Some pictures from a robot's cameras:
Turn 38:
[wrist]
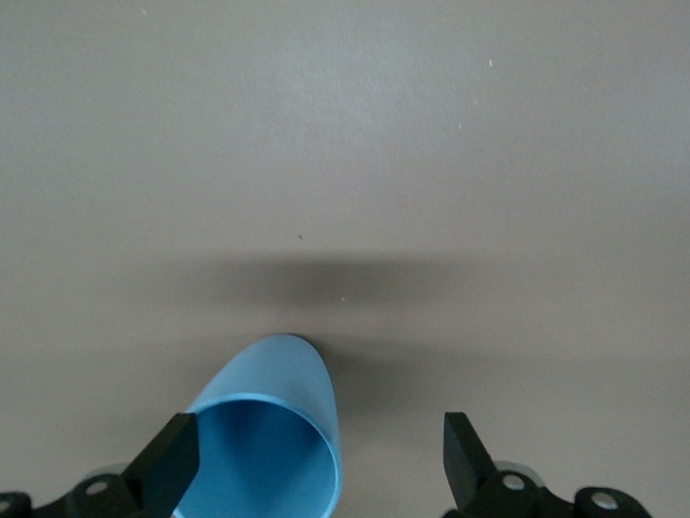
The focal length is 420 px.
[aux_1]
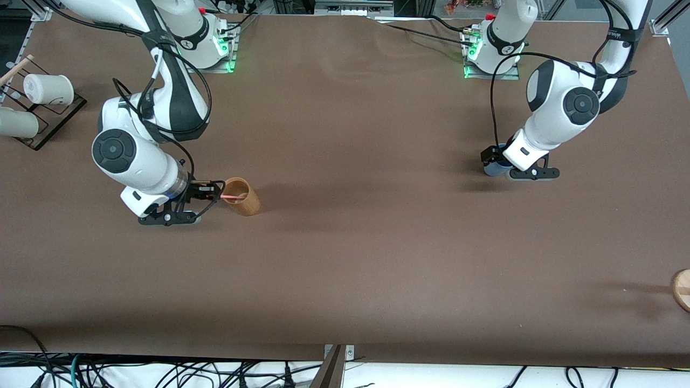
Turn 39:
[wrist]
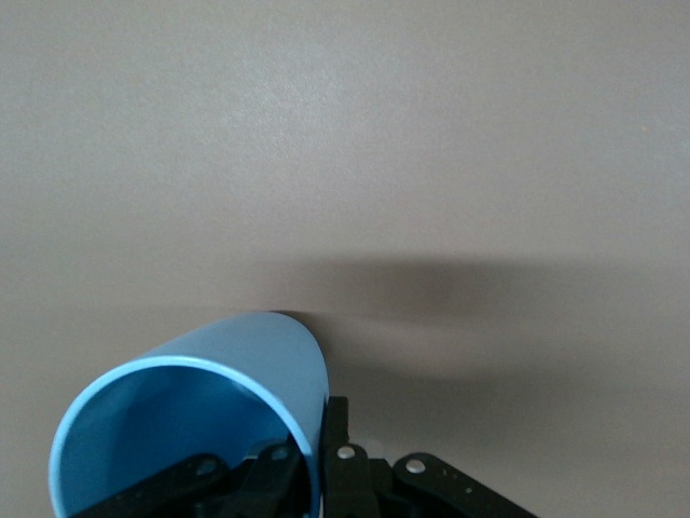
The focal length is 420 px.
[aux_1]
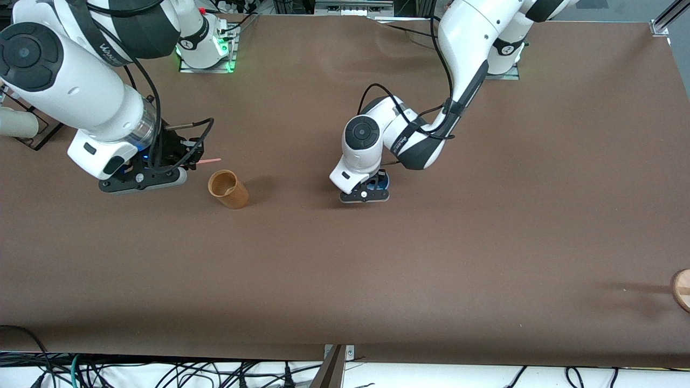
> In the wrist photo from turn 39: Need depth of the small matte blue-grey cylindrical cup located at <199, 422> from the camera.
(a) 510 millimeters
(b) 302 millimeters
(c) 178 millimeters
c
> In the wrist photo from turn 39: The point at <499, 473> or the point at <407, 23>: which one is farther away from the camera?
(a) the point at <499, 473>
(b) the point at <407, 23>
a
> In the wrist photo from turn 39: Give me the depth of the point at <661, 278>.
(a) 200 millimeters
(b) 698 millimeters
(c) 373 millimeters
a
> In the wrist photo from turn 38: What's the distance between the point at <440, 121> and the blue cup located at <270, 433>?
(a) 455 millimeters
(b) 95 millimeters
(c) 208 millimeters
c
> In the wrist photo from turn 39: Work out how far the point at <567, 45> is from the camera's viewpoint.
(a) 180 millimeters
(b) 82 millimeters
a
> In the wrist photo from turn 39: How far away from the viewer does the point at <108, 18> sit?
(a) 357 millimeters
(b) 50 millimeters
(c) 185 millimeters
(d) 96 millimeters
c
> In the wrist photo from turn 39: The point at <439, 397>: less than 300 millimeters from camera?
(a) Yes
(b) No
a
